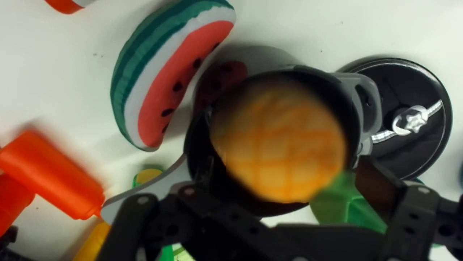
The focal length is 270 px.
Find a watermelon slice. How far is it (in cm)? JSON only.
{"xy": [179, 34], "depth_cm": 16.9}
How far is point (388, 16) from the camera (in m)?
0.218
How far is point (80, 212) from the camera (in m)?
0.246
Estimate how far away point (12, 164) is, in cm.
21.5
